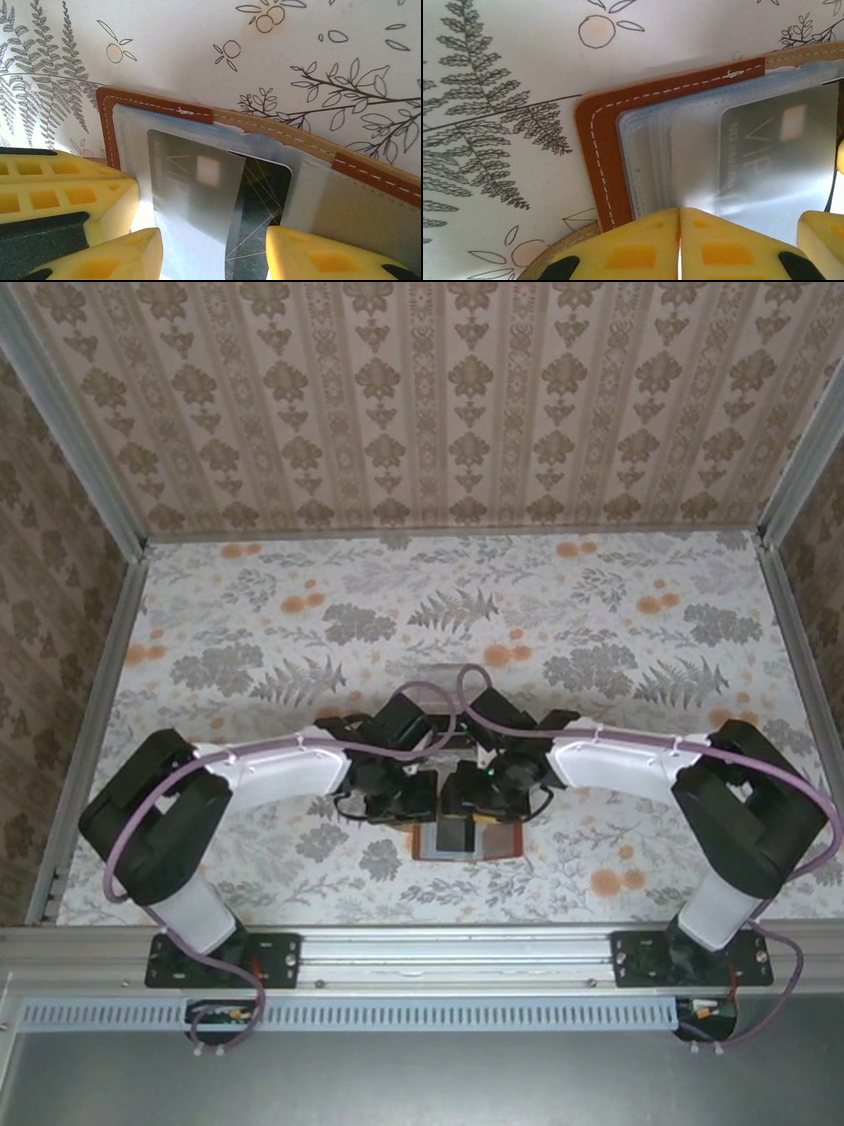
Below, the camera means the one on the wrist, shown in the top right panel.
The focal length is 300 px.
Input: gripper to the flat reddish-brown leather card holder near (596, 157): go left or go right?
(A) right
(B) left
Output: (B) left
